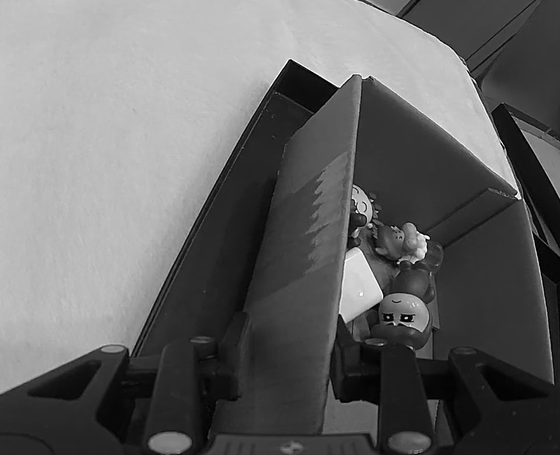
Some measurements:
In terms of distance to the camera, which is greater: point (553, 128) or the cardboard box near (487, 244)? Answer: Point (553, 128)
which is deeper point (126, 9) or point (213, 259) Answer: Point (126, 9)
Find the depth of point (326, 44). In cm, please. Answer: Around 40 cm
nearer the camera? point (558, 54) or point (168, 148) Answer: Point (168, 148)
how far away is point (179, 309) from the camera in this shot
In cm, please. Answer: Around 20 cm
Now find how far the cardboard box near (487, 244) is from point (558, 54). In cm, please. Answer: Around 65 cm
